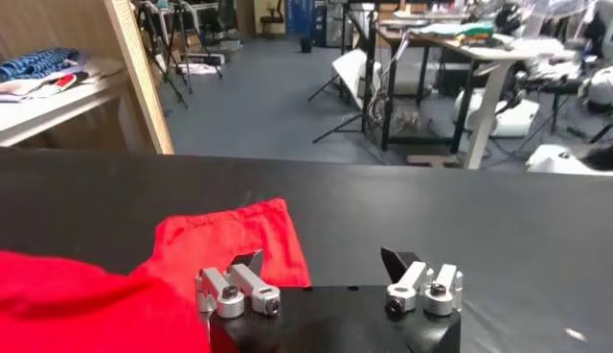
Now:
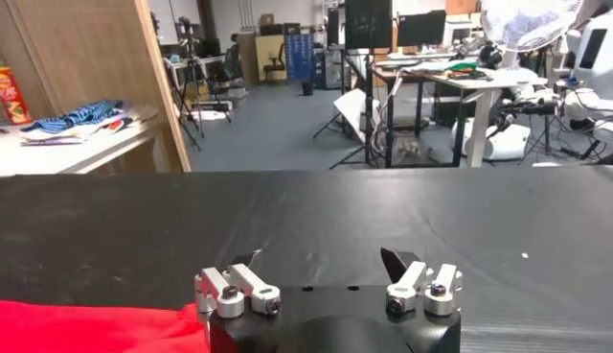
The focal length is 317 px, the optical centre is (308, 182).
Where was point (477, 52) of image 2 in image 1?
[493, 15]
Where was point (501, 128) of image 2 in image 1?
[511, 104]
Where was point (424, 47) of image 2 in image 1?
[435, 6]
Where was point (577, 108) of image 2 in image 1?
[603, 90]
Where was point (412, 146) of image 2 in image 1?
[412, 116]
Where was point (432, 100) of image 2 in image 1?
[437, 66]
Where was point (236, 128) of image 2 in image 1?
[226, 84]
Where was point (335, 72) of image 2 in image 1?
[336, 29]
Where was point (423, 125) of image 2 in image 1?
[426, 93]
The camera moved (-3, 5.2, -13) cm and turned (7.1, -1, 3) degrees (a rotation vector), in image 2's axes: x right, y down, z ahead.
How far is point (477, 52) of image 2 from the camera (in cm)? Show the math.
Match in image 1: (493, 15)
Lens distortion: small
Corrected for the turn = (493, 15) rotated by (-7.1, 1, -3) degrees = (482, 52)
Disparity in x = 482 − 477 = 5 px, too small to triangulate
Estimated depth ≈ 257.4 cm
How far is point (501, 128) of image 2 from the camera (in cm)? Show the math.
Match in image 1: (511, 104)
Lens distortion: small
Corrected for the turn = (511, 104) rotated by (-7.1, 1, -3) degrees = (510, 134)
Disparity in x = 510 − 501 = 9 px, too small to triangulate
Estimated depth ≈ 174.7 cm
